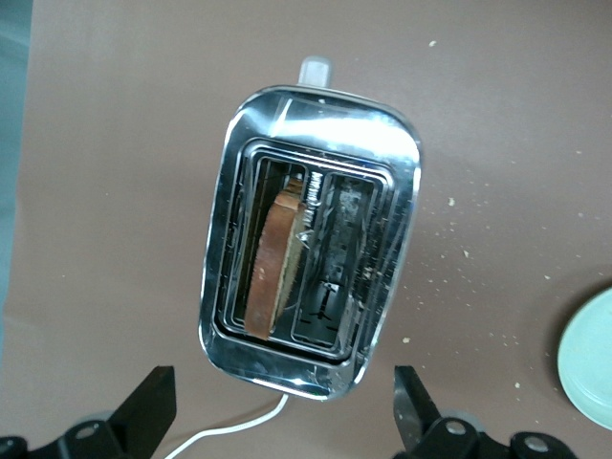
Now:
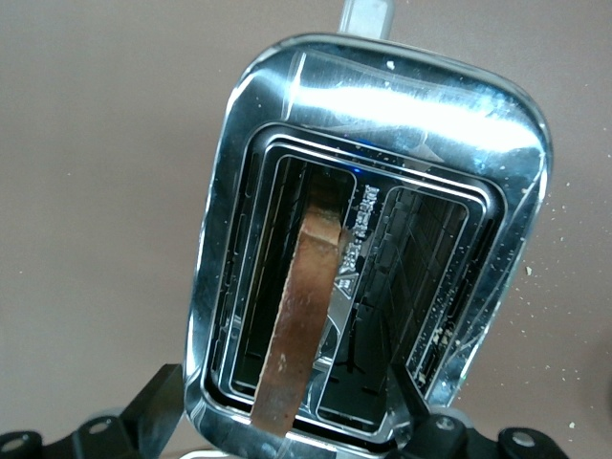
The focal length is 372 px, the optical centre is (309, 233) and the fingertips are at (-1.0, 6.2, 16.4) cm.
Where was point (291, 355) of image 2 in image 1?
[267, 269]
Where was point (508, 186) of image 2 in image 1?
[396, 168]
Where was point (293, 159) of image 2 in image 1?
[269, 161]
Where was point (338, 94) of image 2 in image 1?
[293, 118]
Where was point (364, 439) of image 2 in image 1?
[326, 355]
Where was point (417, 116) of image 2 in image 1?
[340, 129]
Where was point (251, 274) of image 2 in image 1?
[245, 237]
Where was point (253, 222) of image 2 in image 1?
[245, 201]
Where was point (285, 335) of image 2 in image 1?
[263, 256]
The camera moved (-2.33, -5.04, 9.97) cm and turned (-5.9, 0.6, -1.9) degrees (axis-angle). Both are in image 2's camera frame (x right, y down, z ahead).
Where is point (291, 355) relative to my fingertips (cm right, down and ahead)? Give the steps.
Match in image 1: (267, 269)
Lens distortion: small
Corrected for the turn = (267, 269) rotated by (5.9, -0.6, 1.9) degrees = (263, 229)
Shift in y = 229 − 355 = -126 px
Pixels from centre = 229 − 233 = -4 px
Depth = (focal length × move down − pixels from centre × move ahead) ÷ shift = (372 × (-5.04) − (-4) × 9.97) ÷ (-126) = (-1874.88 − (-39.88)) ÷ (-126) = -1835 ÷ (-126) = 14.6 cm
Right of the camera = (x − centre x) × depth ÷ focal length = (291 − 309) × 14.6 ÷ 372 = -0.7 cm
Down from the camera = (y − centre y) × depth ÷ focal length = (355 − 233) × 14.6 ÷ 372 = 4.8 cm
Offset = (right, down, depth) − fingertips = (-0.7, 4.8, 14.6) − (-1.0, 6.2, 16.4) = (0.3, -1.4, -1.8) cm
Would the fingertips close on that exact spot? maybe
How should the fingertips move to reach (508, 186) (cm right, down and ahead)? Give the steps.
Match in image 1: (396, 168)
Lens distortion: small
Corrected for the turn = (396, 168) rotated by (5.9, -0.6, 1.9) degrees = (397, 131)
Shift in x = 397 − 508 = -111 px
Pixels from centre = 397 − 309 = 88 px
Depth = (focal length × move right − pixels from centre × move ahead) ÷ shift = (372 × (-2.33) − 88 × 9.97) ÷ (-111) = (-866.76 − 877.36) ÷ (-111) = -1744.12 ÷ (-111) = 15.7 cm
Right of the camera = (x − centre x) × depth ÷ focal length = (508 − 309) × 15.7 ÷ 372 = 8.4 cm
Down from the camera = (y − centre y) × depth ÷ focal length = (186 − 233) × 15.7 ÷ 372 = -2.0 cm
Offset = (right, down, depth) − fingertips = (8.4, -2.0, 15.7) − (-1.0, 6.2, 16.4) = (9.4, -8.2, -0.7) cm
Would the fingertips close on that exact spot? no
